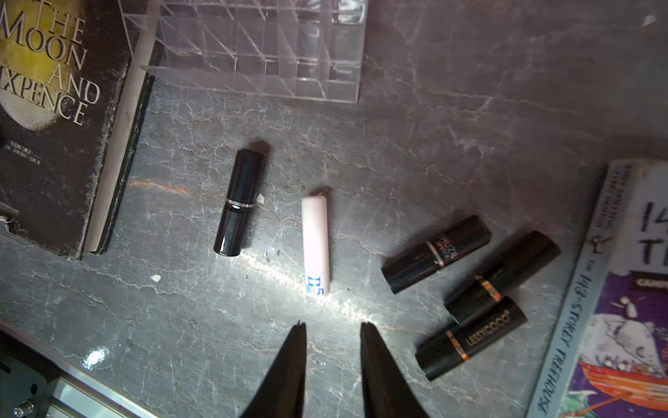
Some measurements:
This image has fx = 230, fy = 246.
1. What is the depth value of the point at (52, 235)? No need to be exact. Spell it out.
Nineteen centimetres.
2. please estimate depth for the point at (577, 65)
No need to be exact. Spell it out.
Sixteen centimetres.
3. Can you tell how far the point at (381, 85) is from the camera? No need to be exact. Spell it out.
Seventeen centimetres.
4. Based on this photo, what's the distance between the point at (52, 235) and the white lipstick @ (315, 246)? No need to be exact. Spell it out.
Twenty-one centimetres.
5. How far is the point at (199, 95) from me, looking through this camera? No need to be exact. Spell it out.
Nineteen centimetres.
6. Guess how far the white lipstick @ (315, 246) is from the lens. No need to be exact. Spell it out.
Seventeen centimetres.
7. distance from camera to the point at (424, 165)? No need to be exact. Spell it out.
Seventeen centimetres.
